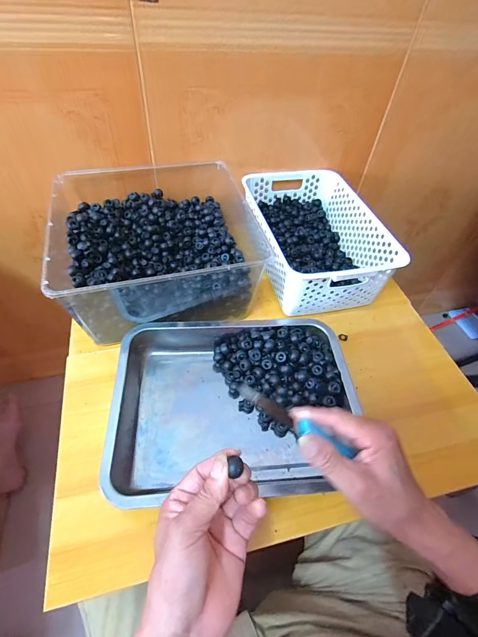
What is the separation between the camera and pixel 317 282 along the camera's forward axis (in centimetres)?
49.9

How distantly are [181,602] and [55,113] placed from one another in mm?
633

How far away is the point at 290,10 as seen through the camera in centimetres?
47.5

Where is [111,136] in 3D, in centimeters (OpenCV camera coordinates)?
(-21.3, -30.5, 55.5)

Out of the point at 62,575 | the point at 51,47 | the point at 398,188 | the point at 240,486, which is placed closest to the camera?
the point at 240,486

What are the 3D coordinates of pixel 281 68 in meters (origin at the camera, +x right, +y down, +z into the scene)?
(0.068, -0.398, 0.527)

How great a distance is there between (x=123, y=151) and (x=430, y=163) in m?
0.68

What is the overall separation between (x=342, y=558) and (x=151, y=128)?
0.72m

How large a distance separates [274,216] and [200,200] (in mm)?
158

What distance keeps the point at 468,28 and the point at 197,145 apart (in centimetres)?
50.0

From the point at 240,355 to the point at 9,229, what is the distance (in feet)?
1.75

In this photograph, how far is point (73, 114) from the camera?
1.695 feet

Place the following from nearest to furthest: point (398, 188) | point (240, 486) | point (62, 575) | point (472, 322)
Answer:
point (240, 486)
point (62, 575)
point (398, 188)
point (472, 322)

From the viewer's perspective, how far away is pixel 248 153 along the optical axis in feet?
2.05

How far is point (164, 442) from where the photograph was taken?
1.399 feet

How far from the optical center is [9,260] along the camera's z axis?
726 mm

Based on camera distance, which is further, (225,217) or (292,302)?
(225,217)

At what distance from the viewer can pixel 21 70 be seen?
460 mm

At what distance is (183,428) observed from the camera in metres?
0.44

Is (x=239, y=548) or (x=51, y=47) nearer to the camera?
(x=239, y=548)

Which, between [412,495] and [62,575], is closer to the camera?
[412,495]

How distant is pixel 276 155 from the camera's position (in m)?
0.64

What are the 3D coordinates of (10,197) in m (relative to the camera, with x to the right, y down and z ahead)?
(-0.411, -0.218, 0.595)
